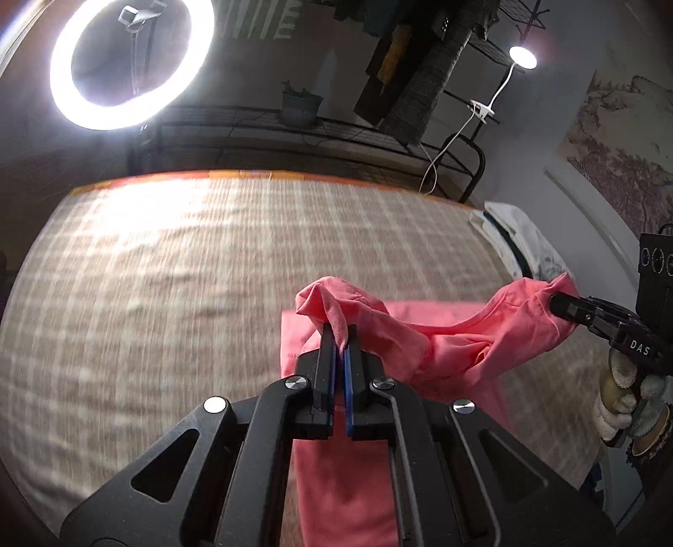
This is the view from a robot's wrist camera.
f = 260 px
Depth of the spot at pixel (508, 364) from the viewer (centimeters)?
13.9 cm
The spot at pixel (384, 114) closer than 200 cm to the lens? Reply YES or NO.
YES
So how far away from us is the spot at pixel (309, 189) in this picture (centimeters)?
39.2 cm
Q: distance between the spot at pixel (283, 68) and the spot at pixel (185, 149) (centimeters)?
60.6 cm
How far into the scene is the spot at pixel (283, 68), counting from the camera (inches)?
38.1 in
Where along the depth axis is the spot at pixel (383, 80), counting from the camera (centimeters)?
73.2 cm
